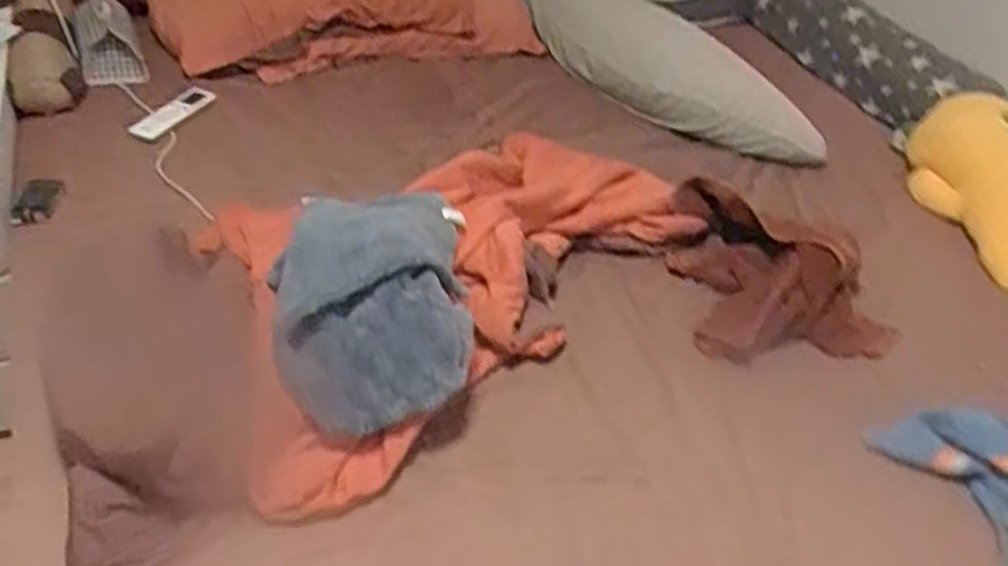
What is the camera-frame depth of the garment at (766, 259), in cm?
137.2
